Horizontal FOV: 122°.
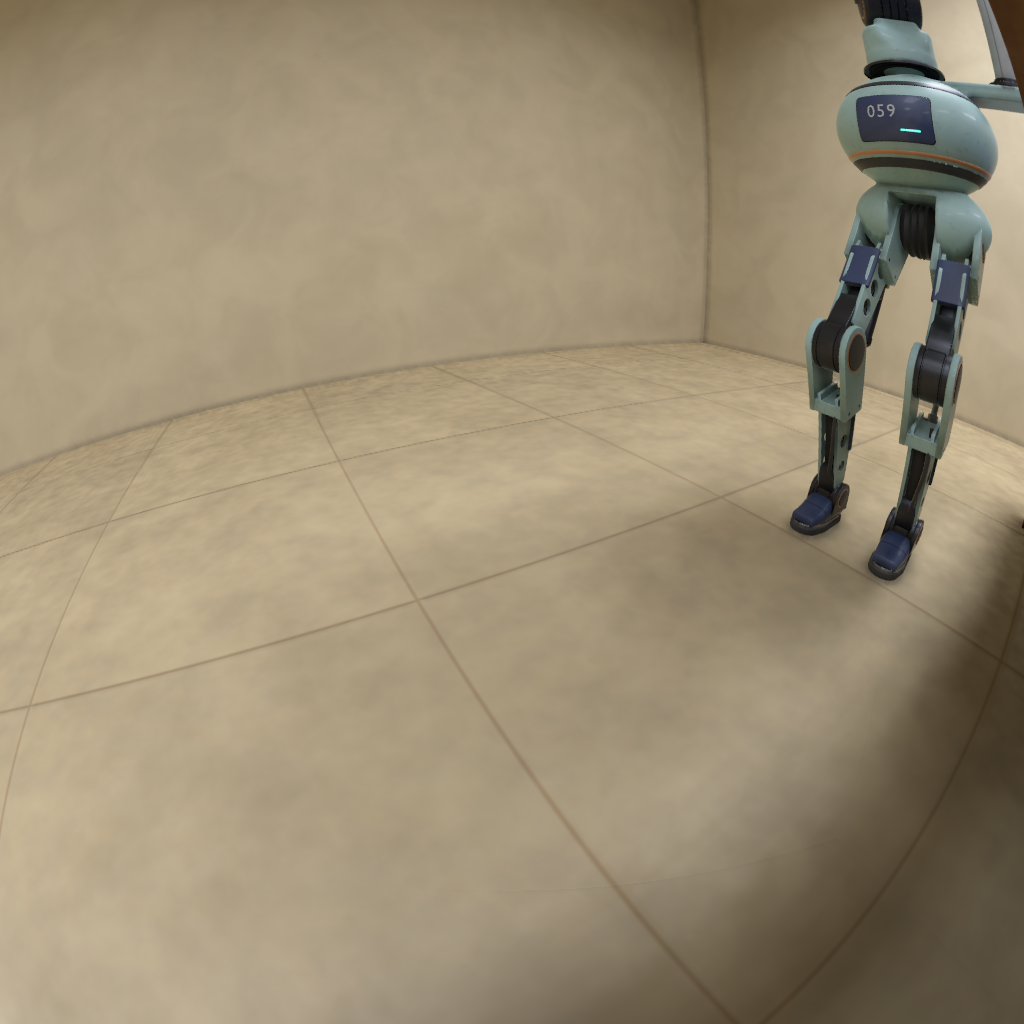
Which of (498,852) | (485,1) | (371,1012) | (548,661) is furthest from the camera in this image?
(485,1)

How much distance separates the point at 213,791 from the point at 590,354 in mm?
2751

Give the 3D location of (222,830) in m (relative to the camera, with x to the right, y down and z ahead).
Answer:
(-0.303, 0.334, 0.363)

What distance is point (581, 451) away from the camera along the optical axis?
1279 millimetres

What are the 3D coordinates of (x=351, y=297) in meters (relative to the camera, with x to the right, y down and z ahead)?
(-0.798, -1.066, 2.144)

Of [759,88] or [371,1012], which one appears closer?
[371,1012]

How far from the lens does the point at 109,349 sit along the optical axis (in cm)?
162.4

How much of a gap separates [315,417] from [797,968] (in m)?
1.927

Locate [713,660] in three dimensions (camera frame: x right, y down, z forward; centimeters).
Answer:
(27.0, 19.9, 58.8)

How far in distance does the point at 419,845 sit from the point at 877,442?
183.0cm

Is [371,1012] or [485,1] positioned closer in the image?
[371,1012]

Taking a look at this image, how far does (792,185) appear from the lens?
88.57 inches

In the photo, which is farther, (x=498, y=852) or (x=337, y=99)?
(x=337, y=99)

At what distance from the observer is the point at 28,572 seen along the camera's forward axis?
759 millimetres

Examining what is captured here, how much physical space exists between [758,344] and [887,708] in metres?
3.146

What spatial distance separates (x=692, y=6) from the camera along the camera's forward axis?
2.037 meters

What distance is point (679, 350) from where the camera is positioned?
9.749 ft

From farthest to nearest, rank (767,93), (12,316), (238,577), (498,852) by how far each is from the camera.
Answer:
(767,93) → (12,316) → (238,577) → (498,852)

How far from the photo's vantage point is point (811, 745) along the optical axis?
0.443 meters

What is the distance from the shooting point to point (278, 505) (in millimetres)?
1038

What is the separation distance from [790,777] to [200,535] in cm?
114.5

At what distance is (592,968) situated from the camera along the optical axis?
10.45 inches

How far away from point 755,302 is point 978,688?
3149 mm
